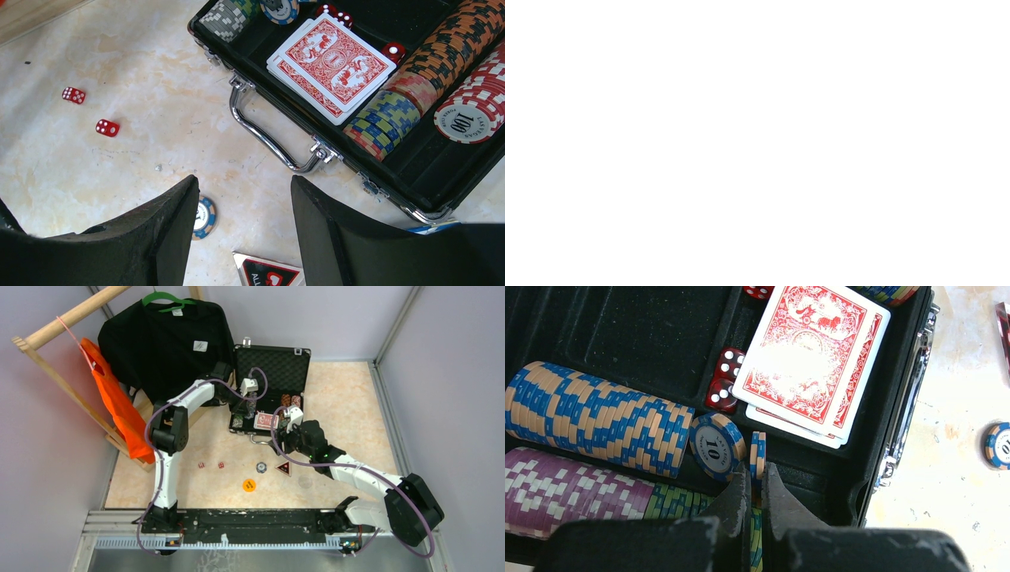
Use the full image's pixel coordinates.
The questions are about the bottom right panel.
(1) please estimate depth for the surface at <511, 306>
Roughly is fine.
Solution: 13 cm
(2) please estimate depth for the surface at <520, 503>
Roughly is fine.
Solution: 12 cm
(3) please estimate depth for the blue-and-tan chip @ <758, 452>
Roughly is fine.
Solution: 13 cm
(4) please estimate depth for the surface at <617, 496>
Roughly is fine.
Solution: 13 cm
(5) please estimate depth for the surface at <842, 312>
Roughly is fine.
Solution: 17 cm
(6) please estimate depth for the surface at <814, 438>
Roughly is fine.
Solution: 17 cm
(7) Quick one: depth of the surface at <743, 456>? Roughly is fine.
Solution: 15 cm
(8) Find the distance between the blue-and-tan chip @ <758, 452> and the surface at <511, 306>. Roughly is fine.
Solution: 13 cm
